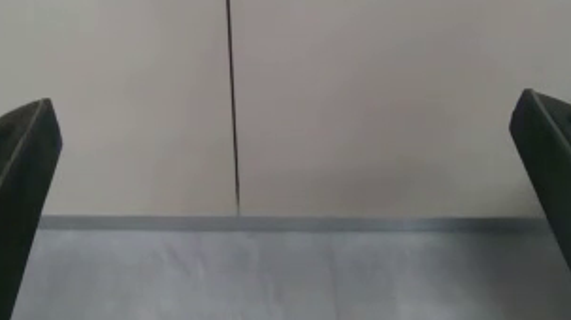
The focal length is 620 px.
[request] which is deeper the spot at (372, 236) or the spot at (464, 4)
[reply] spot at (372, 236)
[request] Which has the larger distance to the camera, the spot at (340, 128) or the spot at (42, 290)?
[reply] spot at (42, 290)
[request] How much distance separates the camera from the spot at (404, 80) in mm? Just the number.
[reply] 524
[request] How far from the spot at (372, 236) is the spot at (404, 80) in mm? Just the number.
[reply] 330
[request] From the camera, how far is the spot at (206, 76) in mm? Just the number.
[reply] 511
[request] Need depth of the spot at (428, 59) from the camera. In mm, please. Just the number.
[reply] 508
